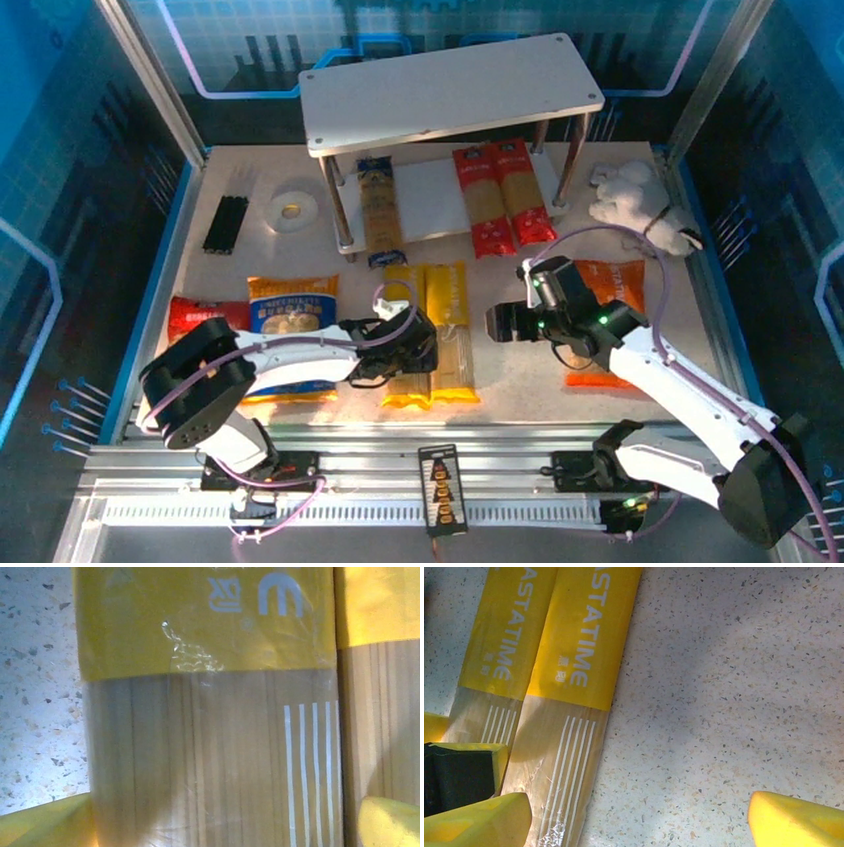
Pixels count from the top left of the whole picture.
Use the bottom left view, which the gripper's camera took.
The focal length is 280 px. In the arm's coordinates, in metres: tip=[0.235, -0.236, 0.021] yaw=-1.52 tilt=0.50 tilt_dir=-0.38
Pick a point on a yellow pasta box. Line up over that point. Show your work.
Yellow pasta box: at (213, 752)
Where the gripper would land: (231, 810)
Gap right in the picture ≈ -0.008 m
Gap up in the picture ≈ 0.022 m
Picture right, in the arm's axes = (cos(yaw), sin(yaw)) = (cos(-1.52), sin(-1.52)) = (0.051, -0.999)
Picture up, in the arm's axes = (-sin(yaw), cos(yaw)) = (0.999, 0.051)
Move = gap right × picture right + gap up × picture up = -0.008 × (0.051, -0.999) + 0.022 × (0.999, 0.051) = (0.022, 0.009) m
New position = tip + move = (0.235, -0.236) + (0.022, 0.009) = (0.257, -0.227) m
Length of the move = √(0.022² + 0.009²) = 0.024 m
Lined up to begin with (within 0.02 m)? 0.024 ≥ 0.02, so no
